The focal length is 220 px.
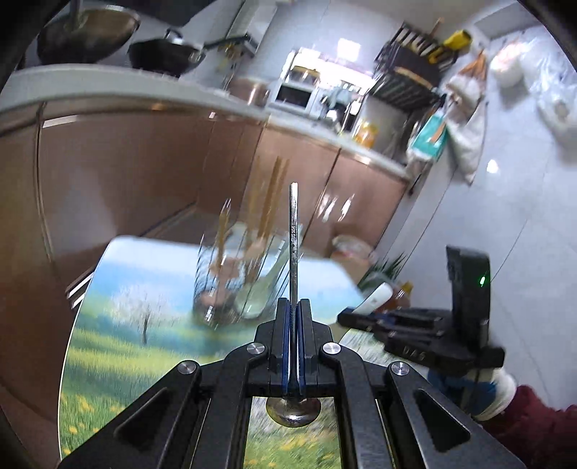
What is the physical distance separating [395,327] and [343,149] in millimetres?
1118

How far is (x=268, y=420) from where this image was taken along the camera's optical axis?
218mm

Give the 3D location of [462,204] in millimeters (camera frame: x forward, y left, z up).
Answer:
(794, -779, 192)

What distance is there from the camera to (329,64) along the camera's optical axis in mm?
1372

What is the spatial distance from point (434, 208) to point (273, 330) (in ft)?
3.971

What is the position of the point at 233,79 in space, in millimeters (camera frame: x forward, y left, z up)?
(1229, 426, 1199)

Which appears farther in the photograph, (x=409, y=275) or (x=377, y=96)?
(x=377, y=96)

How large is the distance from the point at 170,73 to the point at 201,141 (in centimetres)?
33.8

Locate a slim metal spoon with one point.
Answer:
(294,230)

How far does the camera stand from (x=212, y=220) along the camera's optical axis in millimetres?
969

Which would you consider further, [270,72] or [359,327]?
[270,72]

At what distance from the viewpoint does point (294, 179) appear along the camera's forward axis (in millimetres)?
1233

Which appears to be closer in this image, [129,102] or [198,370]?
[198,370]

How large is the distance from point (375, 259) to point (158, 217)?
1075 mm

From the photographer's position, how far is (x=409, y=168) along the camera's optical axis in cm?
102.5

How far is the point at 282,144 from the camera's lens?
1150 mm

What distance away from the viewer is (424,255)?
1.010 metres

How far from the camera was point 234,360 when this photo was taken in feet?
0.228
